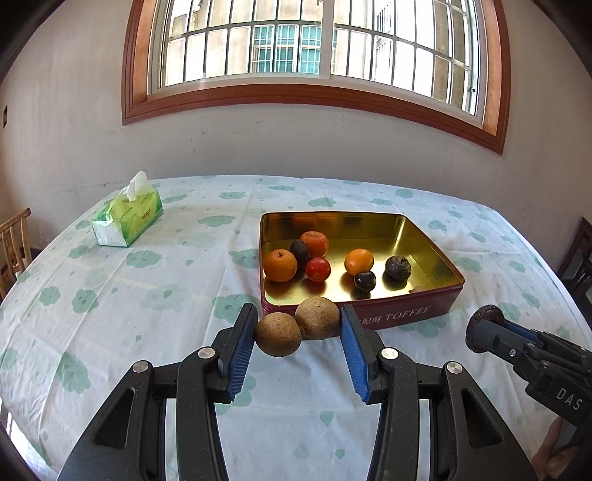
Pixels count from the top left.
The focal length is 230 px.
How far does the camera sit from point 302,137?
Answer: 66.5 centimetres
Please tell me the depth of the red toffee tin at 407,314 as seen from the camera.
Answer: 21.6 centimetres
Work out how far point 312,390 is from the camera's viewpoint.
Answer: 16.8 centimetres
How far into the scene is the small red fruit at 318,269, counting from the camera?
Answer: 26.8 centimetres
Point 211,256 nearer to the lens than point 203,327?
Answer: nope
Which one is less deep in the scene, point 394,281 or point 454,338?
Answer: point 454,338
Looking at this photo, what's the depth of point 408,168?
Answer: 70.1 centimetres
